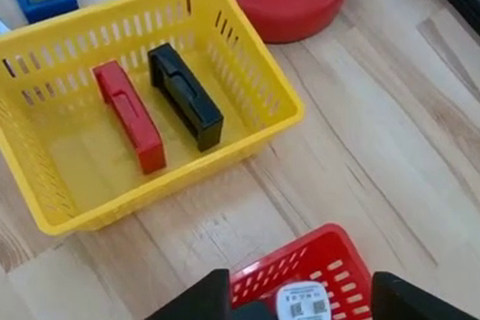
To put the red basket at (346, 261) at the image centre by sliding the object itself, should it move right or left? -> Left.
Which half of a mirrored copy of this photo contains the part of the red basket at (346, 261), right or left? -> Left.
